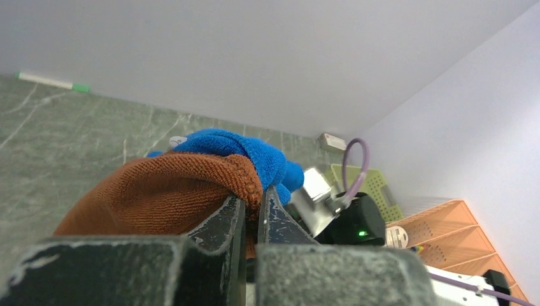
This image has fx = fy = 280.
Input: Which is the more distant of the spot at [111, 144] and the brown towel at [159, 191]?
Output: the spot at [111, 144]
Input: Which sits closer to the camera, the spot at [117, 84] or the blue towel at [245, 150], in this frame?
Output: the blue towel at [245, 150]
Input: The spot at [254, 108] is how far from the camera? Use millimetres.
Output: 826 millimetres
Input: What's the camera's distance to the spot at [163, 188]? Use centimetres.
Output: 13.1 centimetres
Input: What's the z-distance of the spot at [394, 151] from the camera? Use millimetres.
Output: 1023 millimetres
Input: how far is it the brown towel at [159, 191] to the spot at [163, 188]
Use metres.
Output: 0.003 metres
